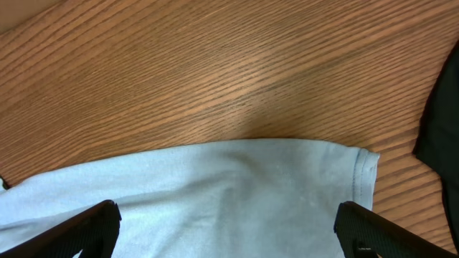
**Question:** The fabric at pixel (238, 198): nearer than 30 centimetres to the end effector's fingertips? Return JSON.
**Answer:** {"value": true}

